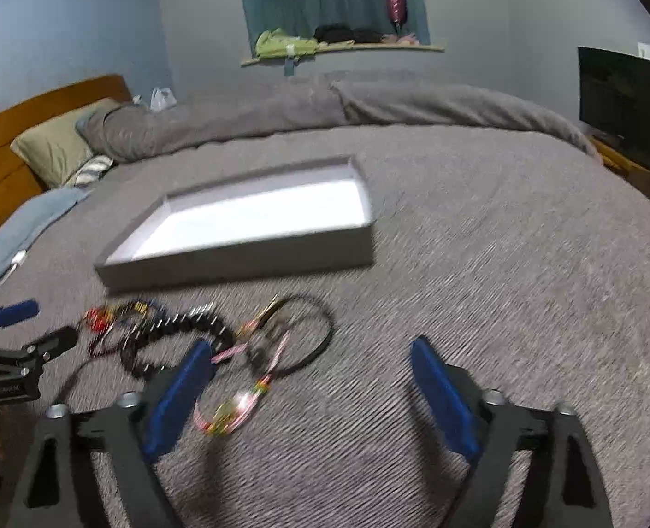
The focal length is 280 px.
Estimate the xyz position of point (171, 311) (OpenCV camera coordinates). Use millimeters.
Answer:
(-131, 41, 215)

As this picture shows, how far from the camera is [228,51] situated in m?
1.744

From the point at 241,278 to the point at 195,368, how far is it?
150 mm

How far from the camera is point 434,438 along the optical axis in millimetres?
107

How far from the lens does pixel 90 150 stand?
2.746ft

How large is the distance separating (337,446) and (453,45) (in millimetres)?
2553

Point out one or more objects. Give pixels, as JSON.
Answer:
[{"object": "pink strand", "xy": [239, 407]}]

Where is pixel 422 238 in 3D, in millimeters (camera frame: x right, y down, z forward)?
(87, -23, 245)

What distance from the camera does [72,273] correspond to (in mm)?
302

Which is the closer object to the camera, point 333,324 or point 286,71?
point 333,324

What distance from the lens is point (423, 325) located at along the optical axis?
0.164 meters

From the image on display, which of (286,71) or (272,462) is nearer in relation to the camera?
(272,462)

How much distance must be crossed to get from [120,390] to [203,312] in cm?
9.1

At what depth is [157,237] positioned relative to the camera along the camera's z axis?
1.116ft

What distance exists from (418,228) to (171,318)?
0.230 m

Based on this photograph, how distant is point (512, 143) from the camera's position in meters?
0.484

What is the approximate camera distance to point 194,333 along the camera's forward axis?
0.190 metres

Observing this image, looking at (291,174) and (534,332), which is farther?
(291,174)
